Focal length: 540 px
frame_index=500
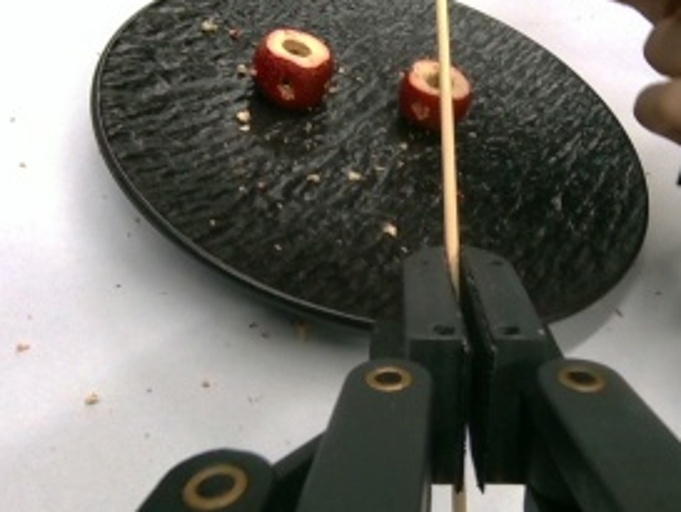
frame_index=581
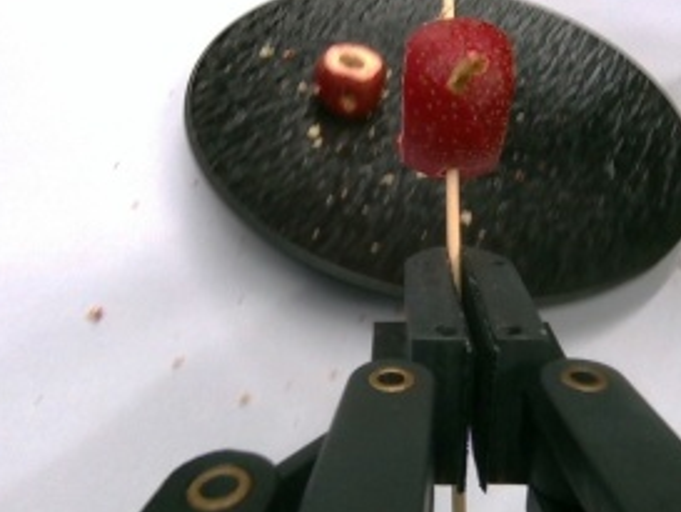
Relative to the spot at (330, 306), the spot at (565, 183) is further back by 0.03 m.
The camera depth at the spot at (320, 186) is 0.20 m.
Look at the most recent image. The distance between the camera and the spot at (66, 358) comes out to 0.17 m.
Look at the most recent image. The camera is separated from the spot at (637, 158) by 0.21 m.
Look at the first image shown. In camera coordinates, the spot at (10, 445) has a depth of 0.13 m.
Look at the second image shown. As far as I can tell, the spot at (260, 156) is 0.20 m from the camera.
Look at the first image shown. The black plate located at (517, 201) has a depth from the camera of 0.20 m.
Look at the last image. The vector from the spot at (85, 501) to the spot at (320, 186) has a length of 0.12 m.
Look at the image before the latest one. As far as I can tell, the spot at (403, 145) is 0.21 m from the camera.
